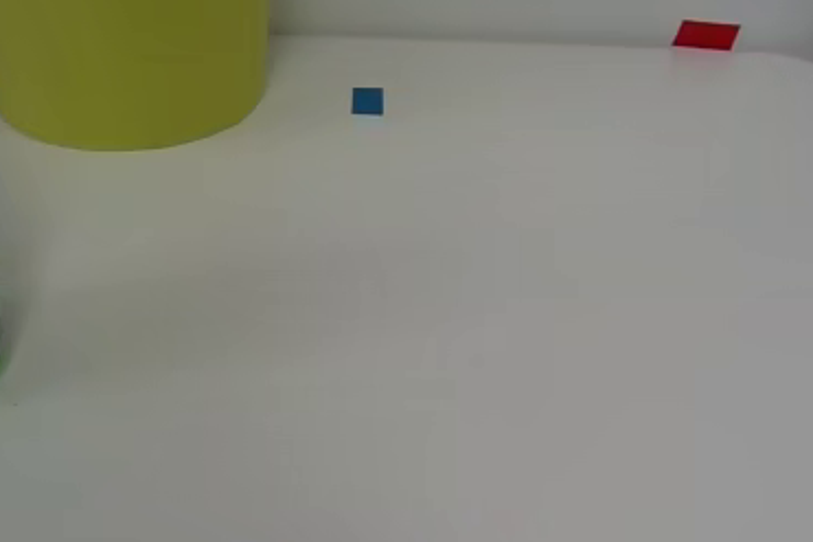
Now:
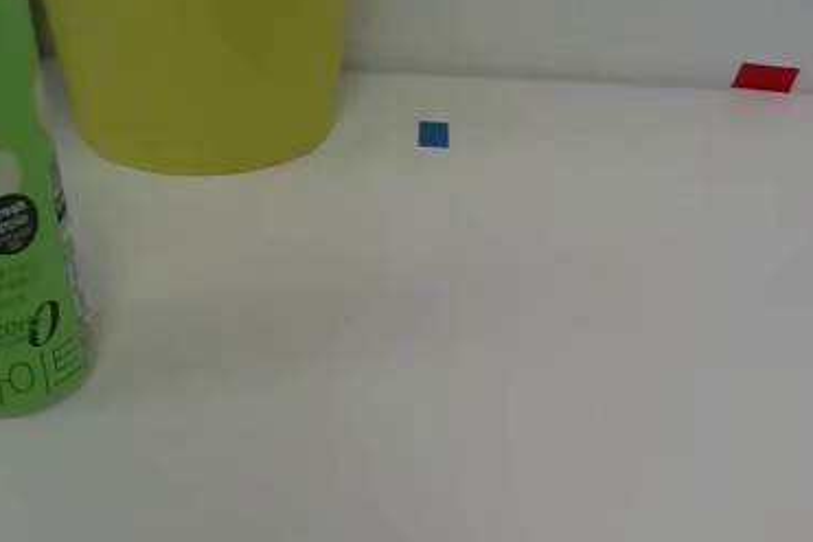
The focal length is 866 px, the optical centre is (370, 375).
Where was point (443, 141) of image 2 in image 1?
[378, 108]
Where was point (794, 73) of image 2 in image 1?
[735, 30]
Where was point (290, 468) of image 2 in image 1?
[213, 462]
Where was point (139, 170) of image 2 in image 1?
[58, 145]
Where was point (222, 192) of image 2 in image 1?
[146, 167]
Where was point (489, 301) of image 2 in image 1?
[422, 277]
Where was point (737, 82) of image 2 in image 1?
[678, 40]
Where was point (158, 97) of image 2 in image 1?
[74, 69]
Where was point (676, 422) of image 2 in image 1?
[610, 399]
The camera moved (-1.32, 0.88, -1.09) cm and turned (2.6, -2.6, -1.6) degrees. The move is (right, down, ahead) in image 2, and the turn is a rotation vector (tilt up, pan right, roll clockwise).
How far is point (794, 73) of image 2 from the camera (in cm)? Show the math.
Same point in image 1: (735, 30)
Lens distortion: small
With the camera's turn undone = (735, 30) rotated by (-2.6, 2.6, 1.6) degrees = (785, 79)
Disparity in x = 785 − 794 = -9 px, too small to triangulate
Estimated depth ≈ 61.7 cm
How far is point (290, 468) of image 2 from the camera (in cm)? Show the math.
Same point in image 1: (213, 462)
Lens distortion: small
With the camera's turn undone = (213, 462) rotated by (-2.6, 2.6, 1.6) degrees = (250, 497)
Disparity in x = 250 − 290 = -40 px
Pixels from centre = 250 − 370 = -120 px
Depth = (focal length × move right − pixels from centre × move ahead) / disparity = (866 × (-1.32) − (-120) × (-1.09)) / (-40) = (-1143.12 − 130.8) / (-40) = -1273.92 / (-40) = 31.8 cm
